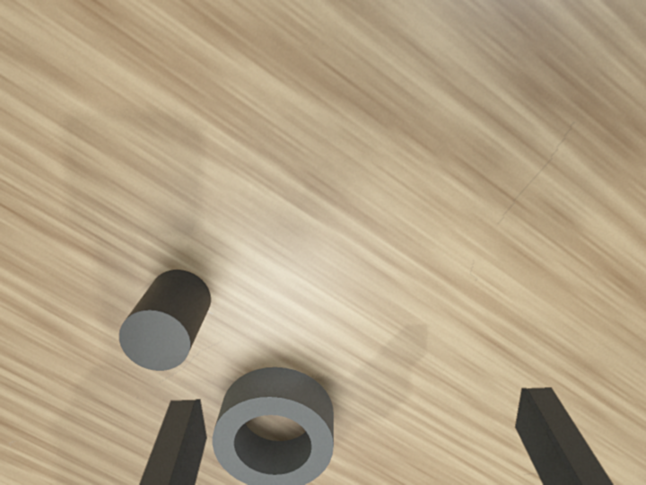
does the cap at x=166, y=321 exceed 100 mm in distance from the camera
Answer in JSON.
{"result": true}
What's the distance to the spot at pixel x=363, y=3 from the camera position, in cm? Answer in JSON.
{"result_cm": 15.7}
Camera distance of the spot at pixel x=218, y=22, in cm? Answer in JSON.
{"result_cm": 16.1}
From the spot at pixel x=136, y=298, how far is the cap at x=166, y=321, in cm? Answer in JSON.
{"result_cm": 4.0}
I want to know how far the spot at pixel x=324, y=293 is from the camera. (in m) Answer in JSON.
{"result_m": 0.198}
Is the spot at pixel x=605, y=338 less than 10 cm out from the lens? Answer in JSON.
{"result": false}
